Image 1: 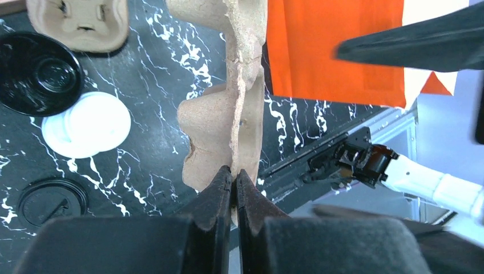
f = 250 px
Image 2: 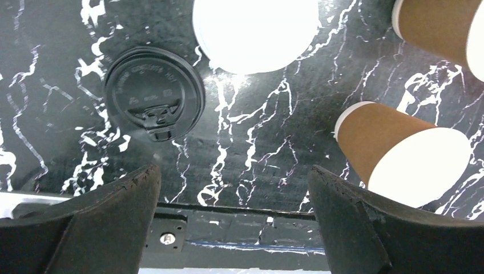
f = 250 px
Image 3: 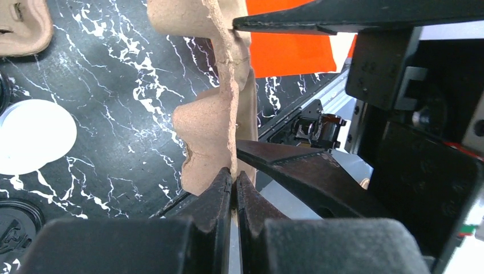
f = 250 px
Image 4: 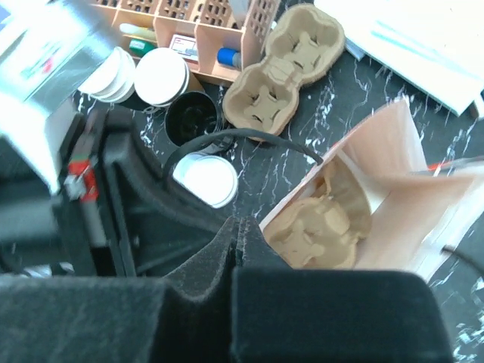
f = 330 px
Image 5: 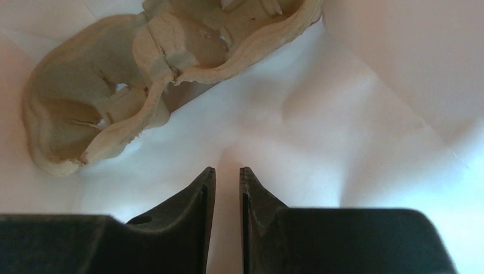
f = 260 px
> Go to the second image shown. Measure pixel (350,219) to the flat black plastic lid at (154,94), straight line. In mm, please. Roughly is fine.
~182 millimeters.
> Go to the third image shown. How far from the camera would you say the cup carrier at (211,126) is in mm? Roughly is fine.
~139 millimeters.
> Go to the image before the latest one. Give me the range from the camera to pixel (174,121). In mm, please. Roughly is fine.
~513 millimeters.
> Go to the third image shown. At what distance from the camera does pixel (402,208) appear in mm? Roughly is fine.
~111 millimeters.
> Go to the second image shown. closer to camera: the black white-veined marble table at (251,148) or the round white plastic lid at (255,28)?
The round white plastic lid.
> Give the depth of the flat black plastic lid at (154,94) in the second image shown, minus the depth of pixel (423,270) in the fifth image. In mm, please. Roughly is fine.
187 millimeters.
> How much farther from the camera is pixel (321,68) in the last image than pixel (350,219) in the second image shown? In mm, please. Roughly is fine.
91 millimeters.
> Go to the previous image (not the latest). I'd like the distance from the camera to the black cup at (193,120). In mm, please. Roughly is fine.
~533 millimeters.
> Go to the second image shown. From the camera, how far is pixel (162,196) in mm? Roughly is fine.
~301 millimeters.
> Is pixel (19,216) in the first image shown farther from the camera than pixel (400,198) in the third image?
Yes.
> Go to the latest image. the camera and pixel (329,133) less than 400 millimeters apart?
Yes.
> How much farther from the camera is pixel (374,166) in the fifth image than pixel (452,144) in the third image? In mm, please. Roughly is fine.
73 millimeters.
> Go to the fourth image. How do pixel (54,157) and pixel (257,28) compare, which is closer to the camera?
Pixel (54,157).
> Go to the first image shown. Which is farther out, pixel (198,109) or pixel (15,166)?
Pixel (15,166).
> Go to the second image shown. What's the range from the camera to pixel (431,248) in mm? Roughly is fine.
~56 millimeters.
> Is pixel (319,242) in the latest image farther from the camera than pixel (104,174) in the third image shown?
No.
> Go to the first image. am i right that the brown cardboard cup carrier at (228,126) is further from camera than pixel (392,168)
No.
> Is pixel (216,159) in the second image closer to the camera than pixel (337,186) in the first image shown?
Yes.
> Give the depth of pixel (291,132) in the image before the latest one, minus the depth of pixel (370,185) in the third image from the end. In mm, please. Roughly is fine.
403 millimeters.
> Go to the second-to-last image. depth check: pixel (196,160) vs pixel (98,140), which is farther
Pixel (196,160).
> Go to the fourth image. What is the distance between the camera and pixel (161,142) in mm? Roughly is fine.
~617 millimeters.
